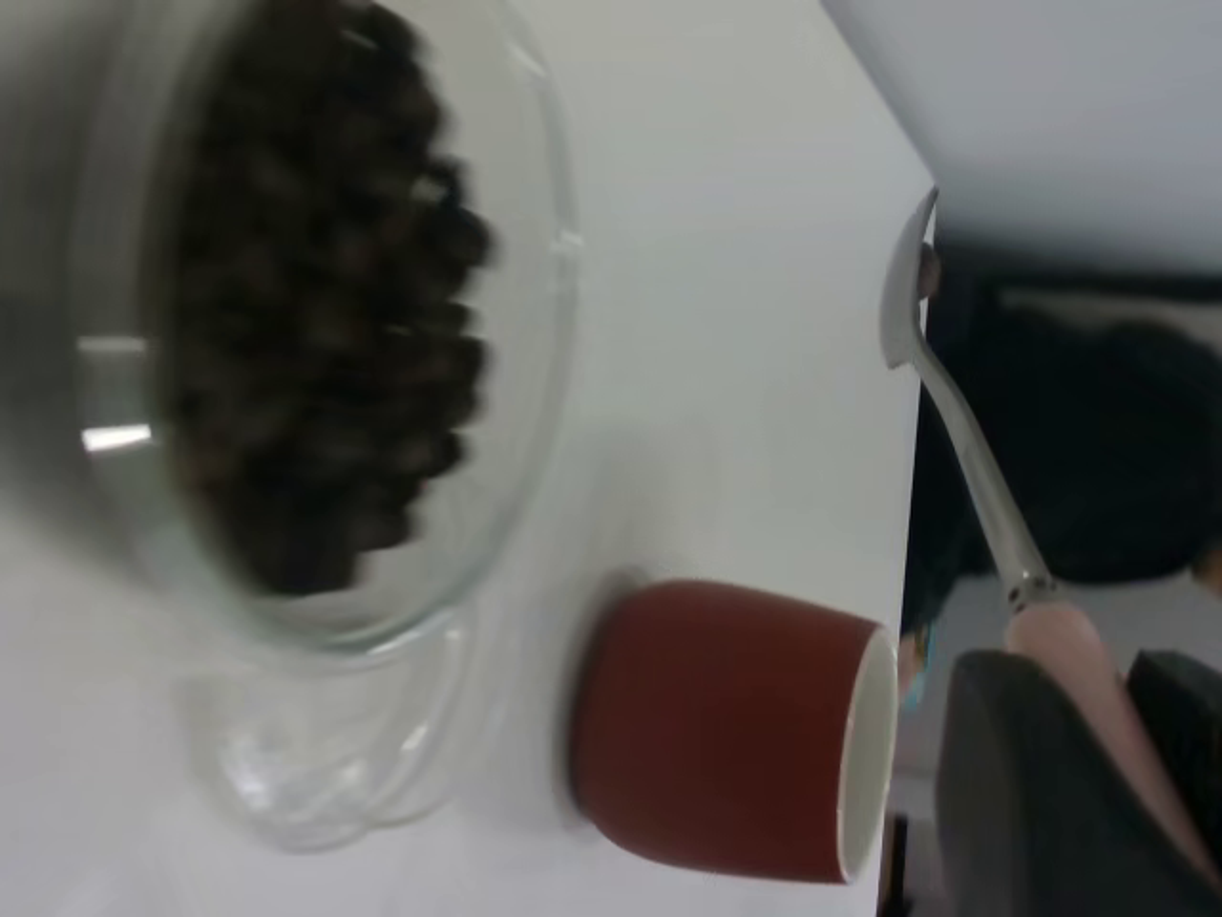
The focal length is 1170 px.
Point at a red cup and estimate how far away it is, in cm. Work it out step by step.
Pixel: (736, 711)
Edge pixels: (711, 869), (757, 592)
Size in pixels = √((757 − 711)² + (869 − 592)²) = 281 px
Physical size ≈ 8.7 cm
Depth = focal length × physical size ÷ size in pixels = 1170 × 8.7 ÷ 281 = 36.2 cm
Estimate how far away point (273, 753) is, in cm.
24.5
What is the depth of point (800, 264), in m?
0.596
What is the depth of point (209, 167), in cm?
11.6
